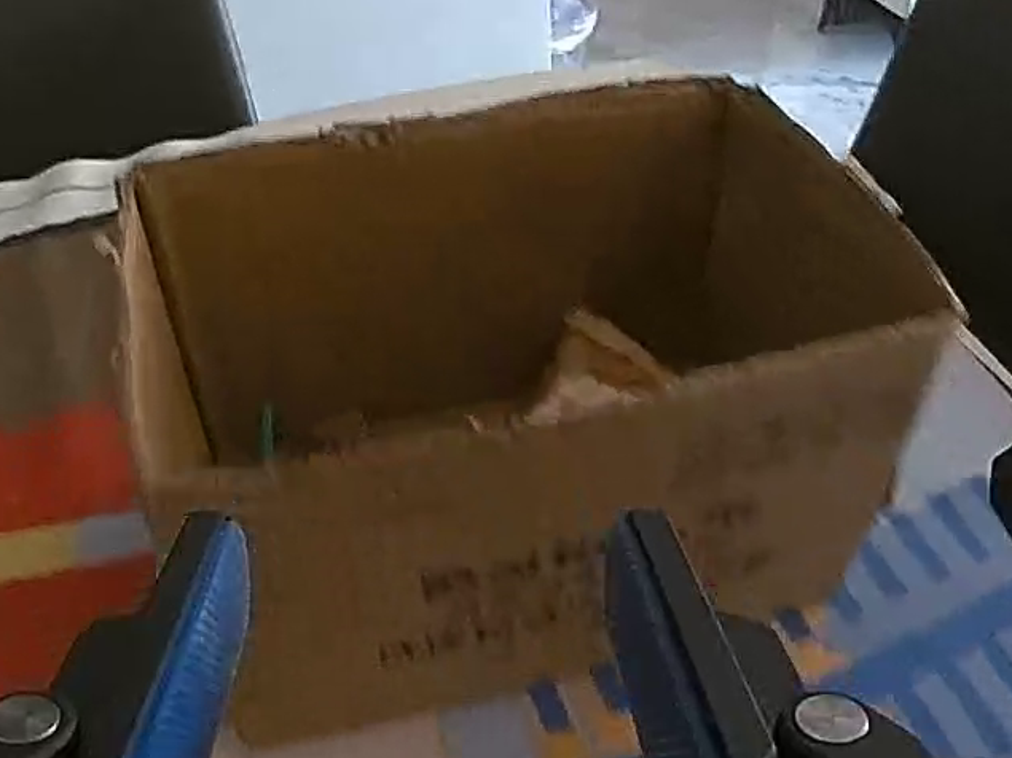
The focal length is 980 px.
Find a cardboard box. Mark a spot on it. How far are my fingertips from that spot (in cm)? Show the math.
Where the fingertips would meet: pixel (422, 542), depth ≈ 13.1 cm
Cardboard box: pixel (388, 285), depth ≈ 37.8 cm
Forward = object depth - fingertip depth = 37.8 - 13.1 = 24.7 cm
Right of the fingertips ≈ -1.4 cm
Down from the fingertips ≈ -3.5 cm
Straight-line distance = √(forward² + right² + down²) = √(24.7² + (-1.4)² + (-3.5)²) = 25.0 cm
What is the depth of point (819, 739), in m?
0.071
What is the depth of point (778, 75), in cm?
231.9
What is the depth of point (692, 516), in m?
0.272
